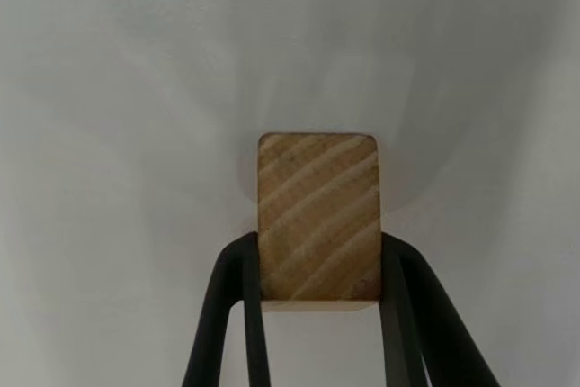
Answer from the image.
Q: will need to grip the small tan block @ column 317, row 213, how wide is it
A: 24 millimeters or so.
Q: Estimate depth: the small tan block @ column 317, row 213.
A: Estimated at 115 millimeters.
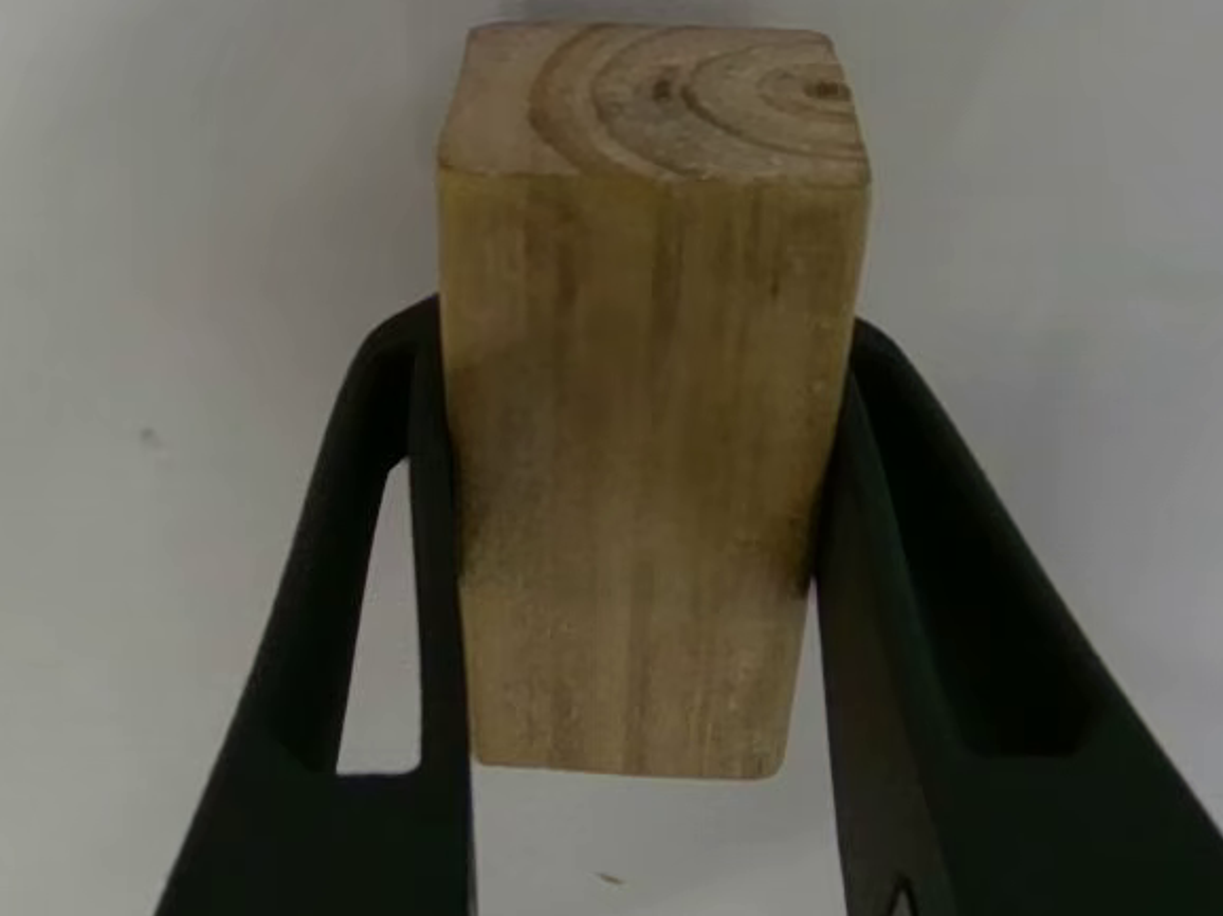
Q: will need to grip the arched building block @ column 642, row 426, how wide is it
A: 29 millimeters or so.
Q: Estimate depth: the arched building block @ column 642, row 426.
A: Estimated at 101 millimeters.
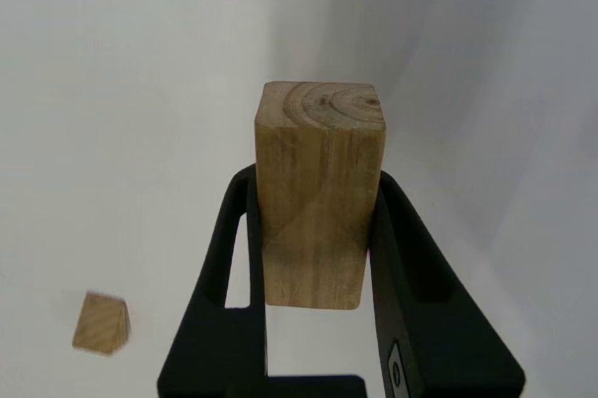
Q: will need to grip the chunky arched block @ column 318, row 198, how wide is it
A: 29 millimeters or so.
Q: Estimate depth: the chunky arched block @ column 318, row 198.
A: Estimated at 101 millimeters.
